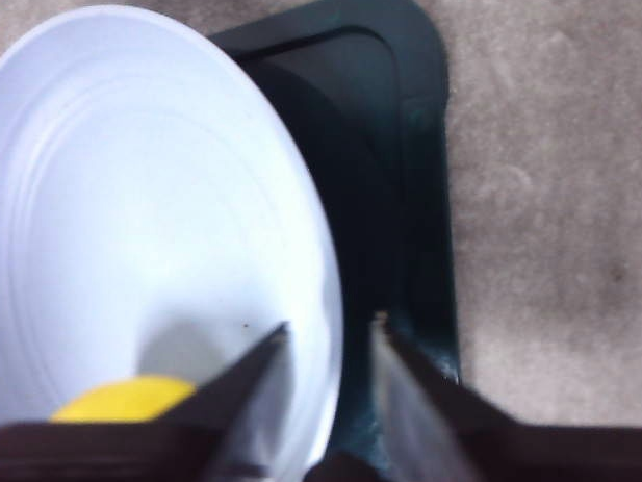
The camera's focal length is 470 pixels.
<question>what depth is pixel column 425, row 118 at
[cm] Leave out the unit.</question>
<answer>13.2</answer>
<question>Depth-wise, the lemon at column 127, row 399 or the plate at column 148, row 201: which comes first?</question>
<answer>lemon</answer>
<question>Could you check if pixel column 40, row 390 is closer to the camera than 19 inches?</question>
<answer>Yep</answer>
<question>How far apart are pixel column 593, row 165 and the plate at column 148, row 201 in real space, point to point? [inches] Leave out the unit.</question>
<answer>5.9</answer>
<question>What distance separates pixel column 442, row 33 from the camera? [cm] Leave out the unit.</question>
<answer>13.1</answer>
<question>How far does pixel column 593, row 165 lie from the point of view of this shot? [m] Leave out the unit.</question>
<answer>0.119</answer>
